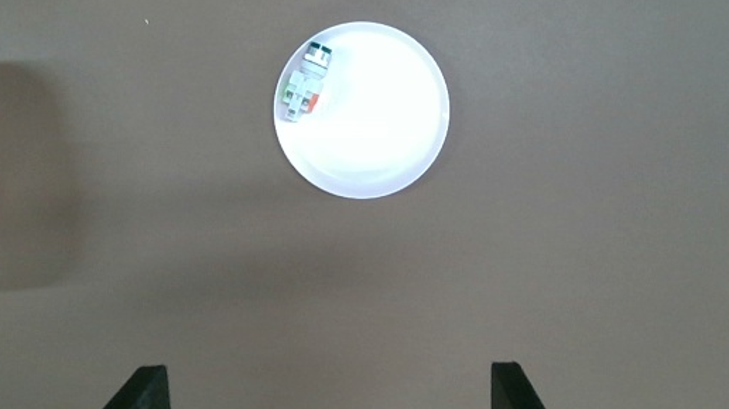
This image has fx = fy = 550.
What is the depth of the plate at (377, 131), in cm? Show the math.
Physical size ≈ 18.7 cm
Edge pixels: (299, 173), (424, 48)
Size in the image = √((424 − 299)² + (173 − 48)²) = 177 px
Depth = focal length × physical size / size in the image = 550 × 18.7 / 177 = 58.1 cm
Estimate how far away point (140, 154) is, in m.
0.604
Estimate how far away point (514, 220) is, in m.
0.600
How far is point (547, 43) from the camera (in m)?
0.576
